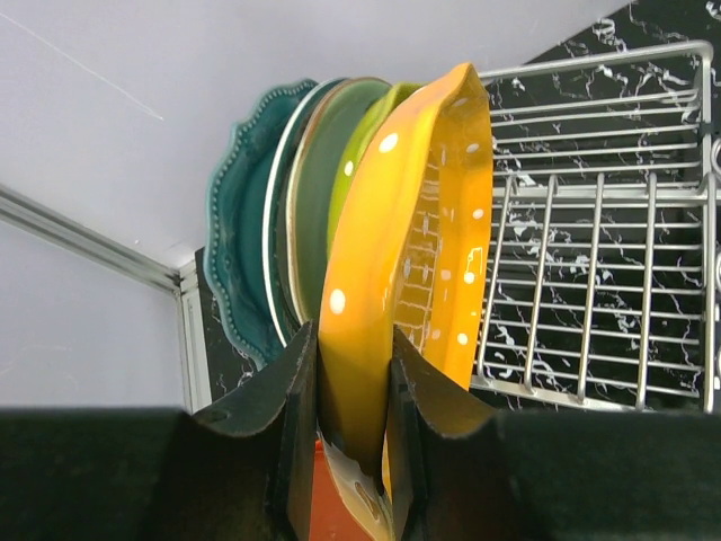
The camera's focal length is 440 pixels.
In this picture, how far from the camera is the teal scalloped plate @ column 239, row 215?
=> Roughly 25 centimetres from the viewpoint.
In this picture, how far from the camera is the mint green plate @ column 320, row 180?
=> Roughly 22 centimetres from the viewpoint.
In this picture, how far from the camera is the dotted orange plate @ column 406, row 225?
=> Roughly 12 centimetres from the viewpoint.
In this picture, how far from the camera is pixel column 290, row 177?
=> Roughly 21 centimetres from the viewpoint.
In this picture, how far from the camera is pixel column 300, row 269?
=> Roughly 21 centimetres from the viewpoint.
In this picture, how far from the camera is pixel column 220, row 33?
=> Roughly 48 centimetres from the viewpoint.
